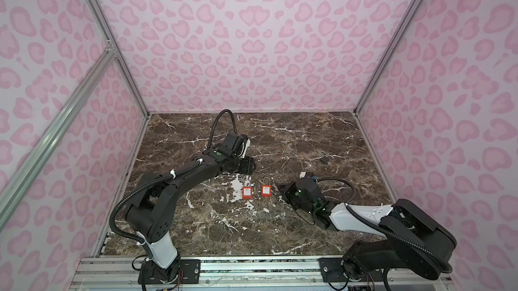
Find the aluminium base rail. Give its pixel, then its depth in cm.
(264, 273), 75.9 cm
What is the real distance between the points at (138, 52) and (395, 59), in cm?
113.3
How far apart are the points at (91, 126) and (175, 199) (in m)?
0.59
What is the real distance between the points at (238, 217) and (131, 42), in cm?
85.9
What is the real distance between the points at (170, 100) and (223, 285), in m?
0.89
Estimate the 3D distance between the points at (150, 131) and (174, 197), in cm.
76.4
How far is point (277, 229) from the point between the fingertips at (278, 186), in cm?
16.2
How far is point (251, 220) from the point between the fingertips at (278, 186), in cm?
17.0
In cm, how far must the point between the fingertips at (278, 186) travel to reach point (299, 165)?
17.3
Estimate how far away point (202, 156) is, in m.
0.64
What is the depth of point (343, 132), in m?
1.14
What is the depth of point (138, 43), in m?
0.96
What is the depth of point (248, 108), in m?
1.25
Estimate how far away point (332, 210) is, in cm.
64.6
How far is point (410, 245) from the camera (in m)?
0.43
